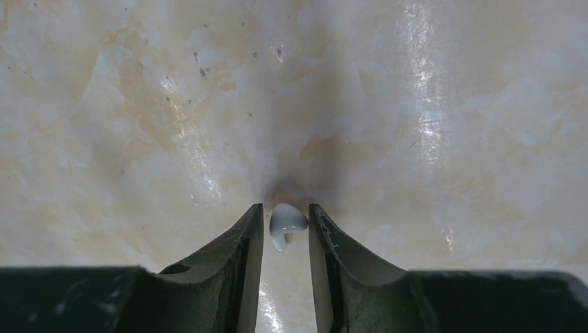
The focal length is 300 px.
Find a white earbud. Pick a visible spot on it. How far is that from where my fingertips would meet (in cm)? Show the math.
Where the fingertips would meet: pixel (286, 210), depth ≈ 14.9 cm
White earbud: pixel (288, 221), depth ≈ 14.9 cm
Ahead = object depth - fingertip depth = 14.9 - 14.9 = 0.0 cm
Right of the fingertips ≈ 0.1 cm
Down from the fingertips ≈ 0.6 cm
Total distance = √(ahead² + right² + down²) = √(0.0² + 0.1² + 0.6²) = 0.6 cm
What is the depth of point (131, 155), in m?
0.15
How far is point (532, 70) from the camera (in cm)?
11.2
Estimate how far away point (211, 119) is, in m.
0.14
